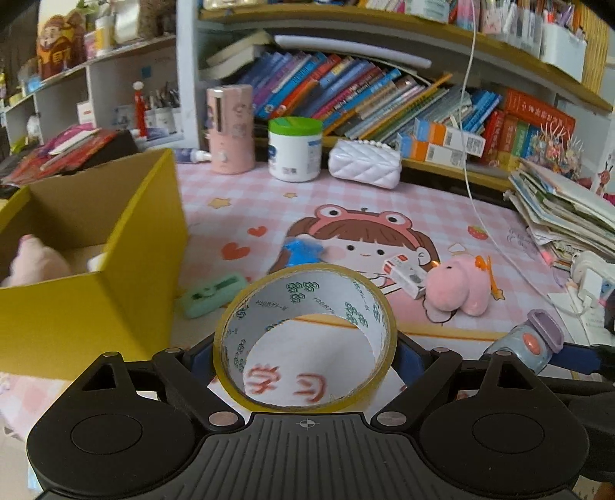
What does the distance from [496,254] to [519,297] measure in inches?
3.54

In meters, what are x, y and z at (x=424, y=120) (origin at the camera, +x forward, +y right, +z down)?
(0.475, 0.224, -0.280)

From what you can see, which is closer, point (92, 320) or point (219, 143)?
point (92, 320)

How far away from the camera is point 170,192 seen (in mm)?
267

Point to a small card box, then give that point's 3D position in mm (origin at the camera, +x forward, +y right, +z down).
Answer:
(405, 275), at (291, 102, 11)

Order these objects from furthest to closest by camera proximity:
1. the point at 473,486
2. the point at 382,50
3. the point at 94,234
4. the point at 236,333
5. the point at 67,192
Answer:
the point at 382,50 > the point at 94,234 > the point at 67,192 > the point at 236,333 > the point at 473,486

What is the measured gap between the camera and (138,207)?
18.2 cm

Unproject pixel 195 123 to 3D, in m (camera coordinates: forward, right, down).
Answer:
(0.523, -0.243, -0.301)

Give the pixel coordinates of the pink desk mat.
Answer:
(442, 215)

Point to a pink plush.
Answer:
[34, 261]

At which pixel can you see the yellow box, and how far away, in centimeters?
(127, 269), 15.6 centimeters

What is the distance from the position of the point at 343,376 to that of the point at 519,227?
460 mm

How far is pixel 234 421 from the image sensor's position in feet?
0.19

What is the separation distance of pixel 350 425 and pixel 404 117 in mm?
603

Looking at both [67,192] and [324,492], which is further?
[67,192]

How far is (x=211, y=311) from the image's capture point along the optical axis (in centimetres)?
25.8

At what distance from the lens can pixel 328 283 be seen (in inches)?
6.05

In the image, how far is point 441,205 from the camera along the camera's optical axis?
46.0cm

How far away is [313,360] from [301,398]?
36mm

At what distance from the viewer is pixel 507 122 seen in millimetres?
497

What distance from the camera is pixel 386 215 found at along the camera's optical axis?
41.3cm
